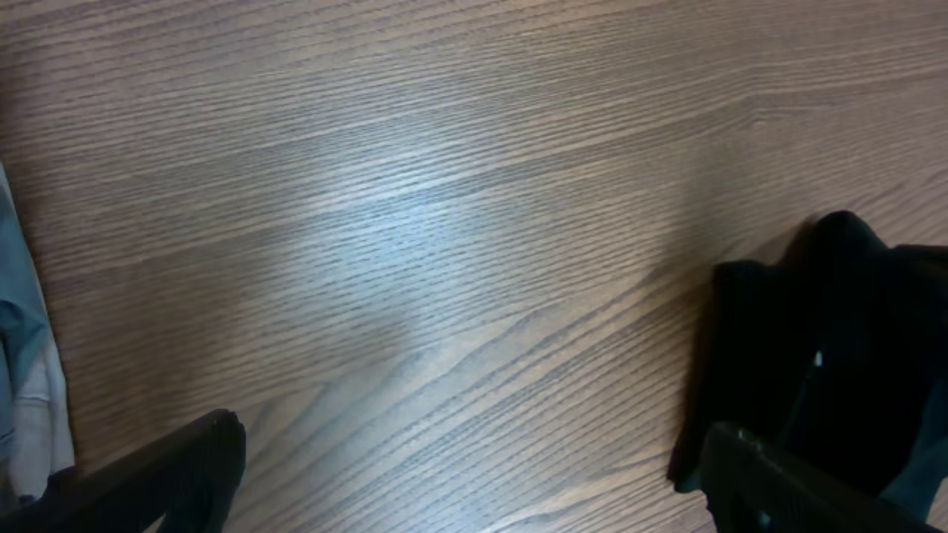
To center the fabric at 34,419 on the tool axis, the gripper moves 18.4 cm to the left and 7.3 cm down.
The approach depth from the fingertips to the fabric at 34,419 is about 8.0 cm.
